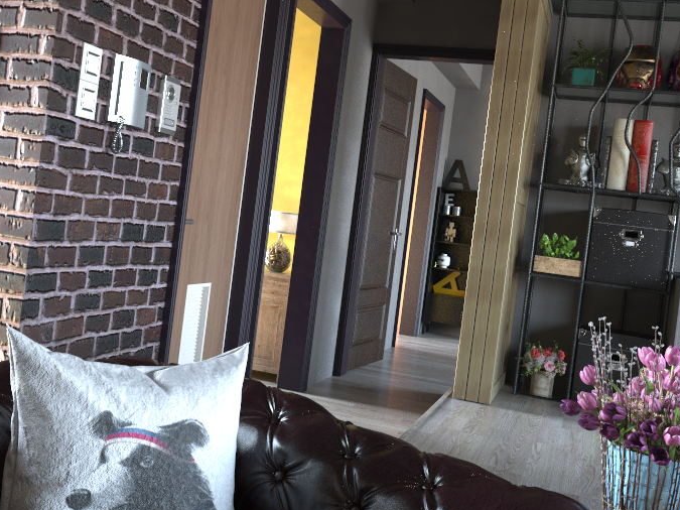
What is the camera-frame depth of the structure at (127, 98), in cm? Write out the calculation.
Edges: (130, 57), (118, 153)
Real span across the line of sight: about 37.5 cm
Apparent span = sqrt((130 - 118)^2 + (153 - 57)^2) = 97 px
Focal length: about 890 px
Depth = focal length * real span / apparent span = 890 * 37.5 / 97 = 344.1 cm
